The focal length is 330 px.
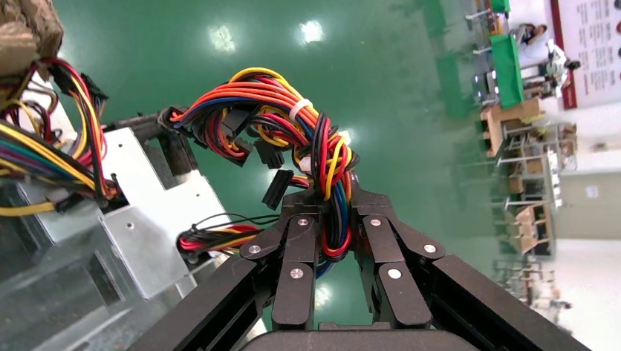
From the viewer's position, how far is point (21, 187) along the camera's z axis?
0.284 m

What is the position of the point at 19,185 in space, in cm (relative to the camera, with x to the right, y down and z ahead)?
(-25.6, 0.9, 28.4)

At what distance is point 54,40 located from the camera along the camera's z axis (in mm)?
229

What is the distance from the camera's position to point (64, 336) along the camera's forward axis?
1.107 ft

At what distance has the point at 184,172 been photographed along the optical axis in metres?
0.375

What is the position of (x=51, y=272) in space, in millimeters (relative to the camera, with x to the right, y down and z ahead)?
(-273, 103, 338)

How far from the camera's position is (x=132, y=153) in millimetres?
311

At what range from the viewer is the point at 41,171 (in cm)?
25.7

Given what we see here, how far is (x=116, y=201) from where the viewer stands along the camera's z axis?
0.967 feet

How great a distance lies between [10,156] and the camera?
0.805 ft

